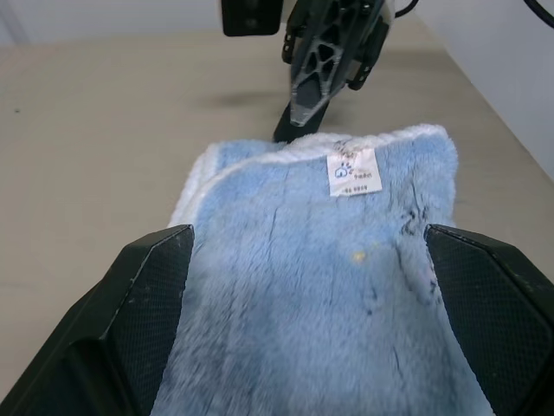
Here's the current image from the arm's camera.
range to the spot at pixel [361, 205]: 138 mm
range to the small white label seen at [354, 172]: 150 mm
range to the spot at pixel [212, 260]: 122 mm
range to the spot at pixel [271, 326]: 103 mm
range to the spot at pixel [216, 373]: 93 mm
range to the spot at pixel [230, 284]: 111 mm
